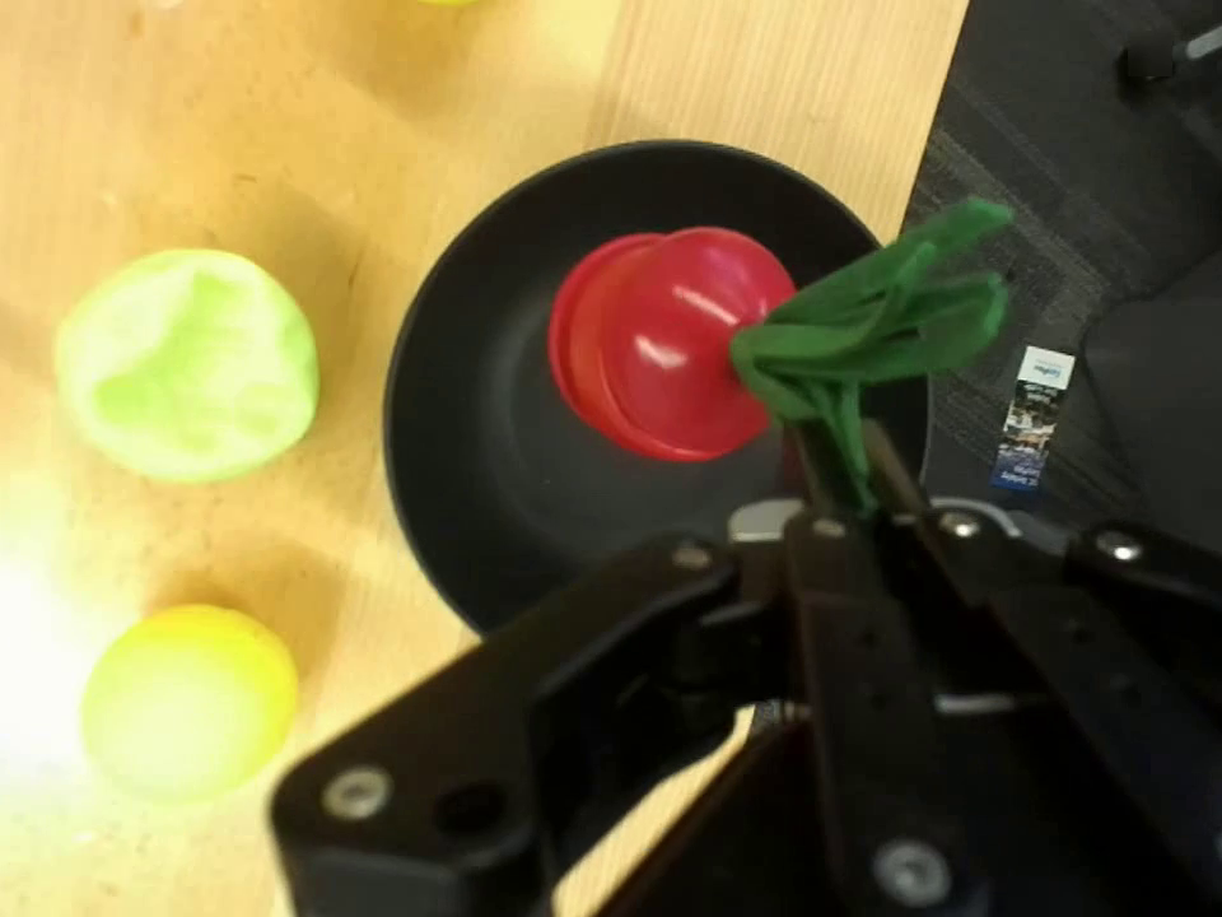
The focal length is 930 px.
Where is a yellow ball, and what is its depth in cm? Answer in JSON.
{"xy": [190, 685], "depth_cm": 27.6}
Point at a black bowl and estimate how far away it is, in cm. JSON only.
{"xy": [525, 498], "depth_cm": 33.2}
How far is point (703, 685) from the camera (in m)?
0.123
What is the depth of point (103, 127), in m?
0.286
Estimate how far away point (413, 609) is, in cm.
34.4
